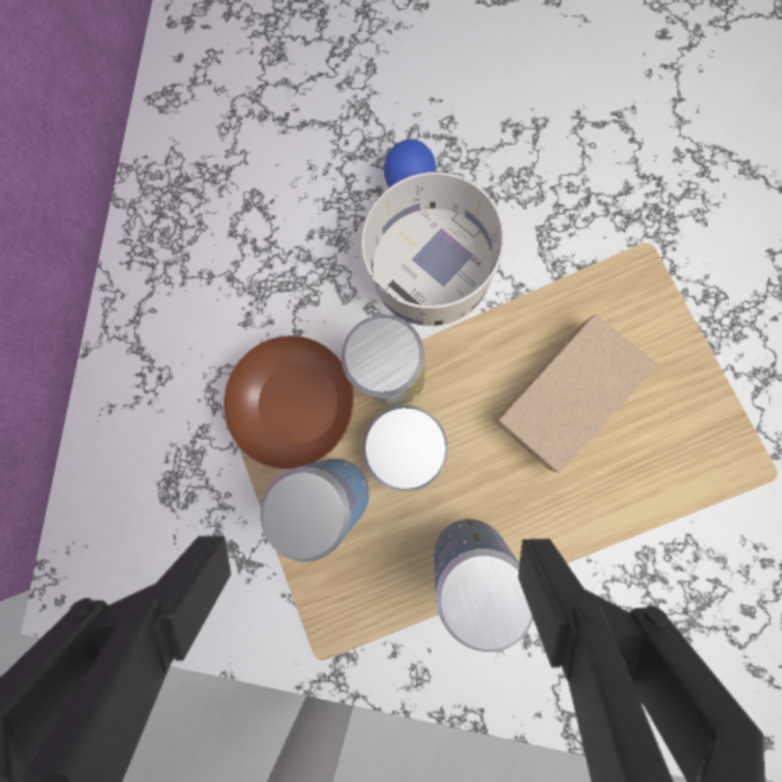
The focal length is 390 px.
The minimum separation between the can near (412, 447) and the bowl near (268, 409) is 18 millimetres.
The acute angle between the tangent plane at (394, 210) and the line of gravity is 0°.
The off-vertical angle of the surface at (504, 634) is 90°.
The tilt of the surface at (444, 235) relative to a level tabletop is 0°.
